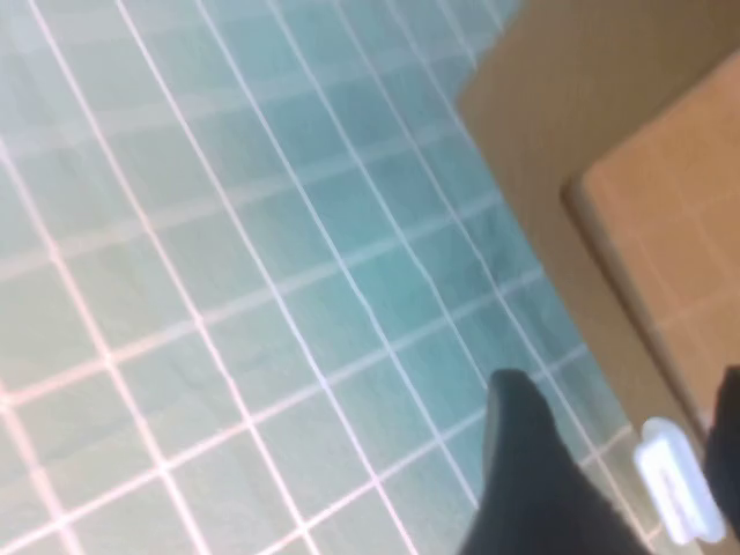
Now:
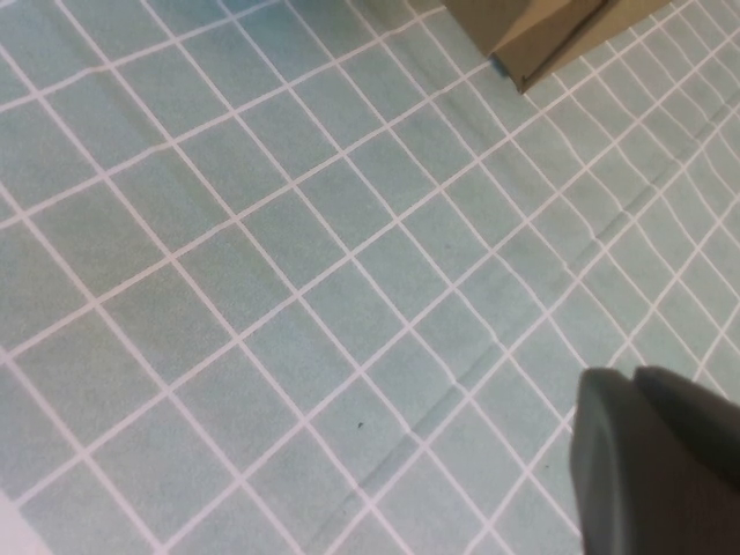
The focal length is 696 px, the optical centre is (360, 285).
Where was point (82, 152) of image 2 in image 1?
out of view
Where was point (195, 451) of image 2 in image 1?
out of view
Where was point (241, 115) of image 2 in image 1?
out of view
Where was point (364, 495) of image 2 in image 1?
out of view
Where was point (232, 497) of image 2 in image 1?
out of view
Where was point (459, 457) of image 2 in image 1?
out of view
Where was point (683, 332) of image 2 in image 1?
out of view
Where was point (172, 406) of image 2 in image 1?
out of view
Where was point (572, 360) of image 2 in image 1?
out of view
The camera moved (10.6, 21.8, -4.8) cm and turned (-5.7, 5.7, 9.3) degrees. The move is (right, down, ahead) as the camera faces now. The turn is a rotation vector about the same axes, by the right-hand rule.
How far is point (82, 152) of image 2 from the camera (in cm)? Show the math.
Same point in image 1: out of view, so can't triangulate
Depth: about 31.8 cm
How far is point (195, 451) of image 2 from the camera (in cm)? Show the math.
Same point in image 1: out of view, so can't triangulate
Depth: about 29.0 cm
